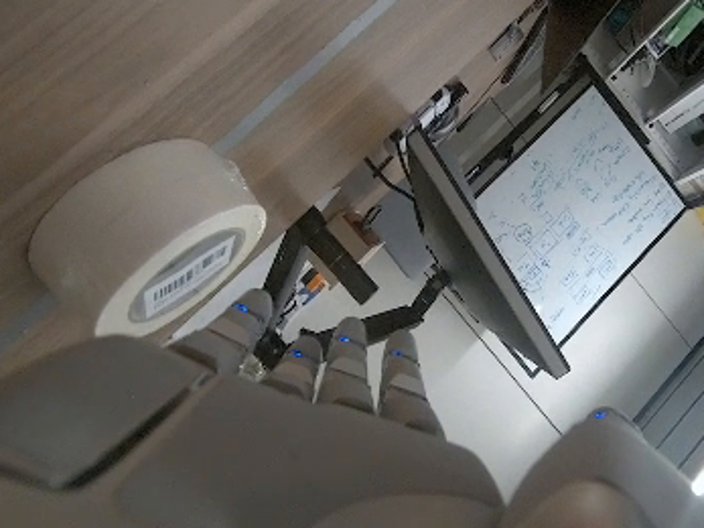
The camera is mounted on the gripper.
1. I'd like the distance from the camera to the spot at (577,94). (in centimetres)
Roughly 196.1 centimetres
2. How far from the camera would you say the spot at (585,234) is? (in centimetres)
Roughly 191.7 centimetres
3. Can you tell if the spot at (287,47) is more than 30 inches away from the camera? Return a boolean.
False
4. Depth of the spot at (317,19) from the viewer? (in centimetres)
Roughly 28.2 centimetres
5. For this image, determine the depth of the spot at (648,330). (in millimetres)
Roughly 2192 millimetres
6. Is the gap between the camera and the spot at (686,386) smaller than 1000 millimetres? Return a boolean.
False
